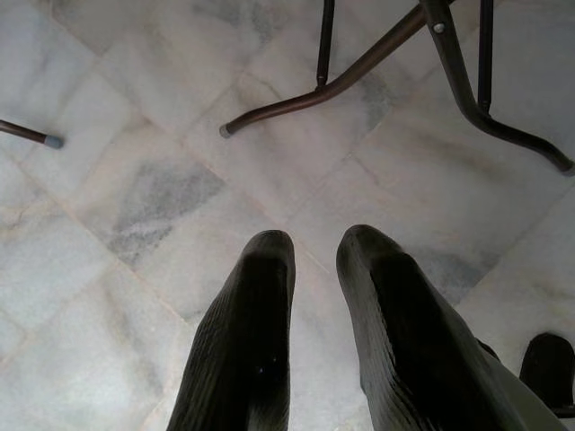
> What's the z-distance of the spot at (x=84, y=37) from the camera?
33.5 inches
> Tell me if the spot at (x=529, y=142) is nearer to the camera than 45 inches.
Yes
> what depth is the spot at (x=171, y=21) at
32.7 inches
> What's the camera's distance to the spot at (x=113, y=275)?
28.5 inches
